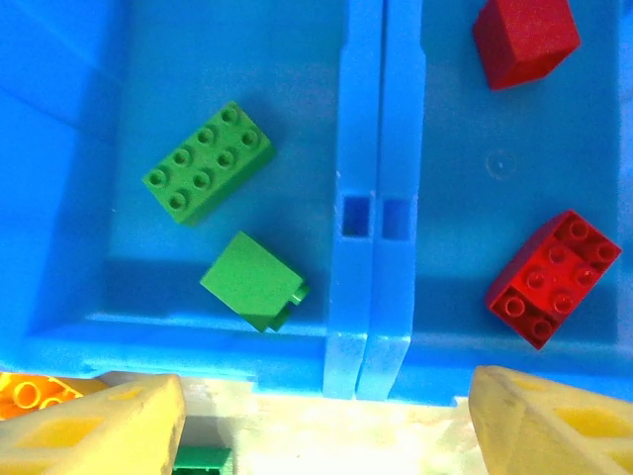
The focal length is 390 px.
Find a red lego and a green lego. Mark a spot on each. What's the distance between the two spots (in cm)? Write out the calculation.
Red lego: at (566, 256), depth ~ 18.5 cm
Green lego: at (229, 147), depth ~ 19.8 cm
Gap in the image plane ~ 17.5 cm
Depth gap = 19.8 - 18.5 = 1.3 cm
Total distance = sqrt(gap in the image plane**2 + depth gap**2) = sqrt(17.5**2 + 1.3**2) = 17.5 cm
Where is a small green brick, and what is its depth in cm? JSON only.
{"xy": [194, 460], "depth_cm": 19.3}
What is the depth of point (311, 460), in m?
0.207
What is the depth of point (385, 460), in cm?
20.5
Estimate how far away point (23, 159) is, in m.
0.158
